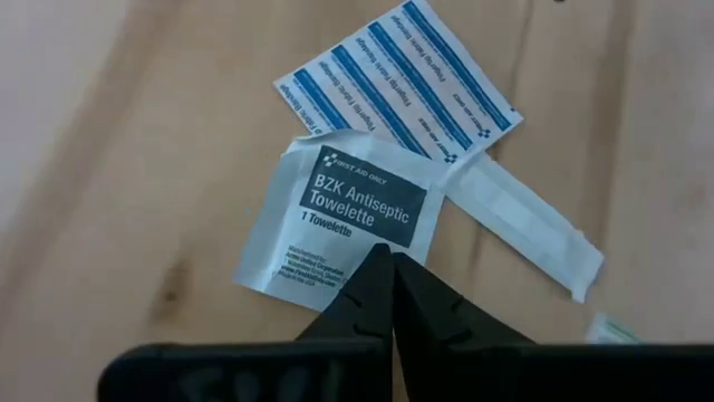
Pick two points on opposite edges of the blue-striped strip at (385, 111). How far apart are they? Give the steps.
Actual span ≈ 4.2 cm
Opposite edges: (334, 47), (418, 153)
Span in the image = sqrt((418 - 334)^2 + (153 - 47)^2) = 135 px
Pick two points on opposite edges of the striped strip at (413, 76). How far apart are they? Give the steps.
Actual span ≈ 5.0 cm
Opposite edges: (372, 24), (468, 147)
Span in the image = sqrt((468 - 372)^2 + (147 - 24)^2) = 156 px
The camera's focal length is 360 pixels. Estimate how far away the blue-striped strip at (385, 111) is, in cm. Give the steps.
Distance from the camera = focal length * actual span / span in the image = 360 * 4.2 / 135 = 11.2 cm
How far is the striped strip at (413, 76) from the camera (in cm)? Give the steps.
Distance from the camera = focal length * actual span / span in the image = 360 * 5.0 / 156 = 11.5 cm
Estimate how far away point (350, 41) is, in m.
0.11
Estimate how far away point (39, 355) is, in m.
0.09
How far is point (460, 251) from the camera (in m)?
0.10
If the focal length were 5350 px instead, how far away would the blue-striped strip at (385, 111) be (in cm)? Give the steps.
Distance from the camera = focal length * actual span / span in the image = 5350 * 4.2 / 135 = 166.4 cm
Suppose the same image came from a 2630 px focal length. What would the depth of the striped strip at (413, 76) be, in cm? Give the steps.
Distance from the camera = focal length * actual span / span in the image = 2630 * 5.0 / 156 = 84.3 cm
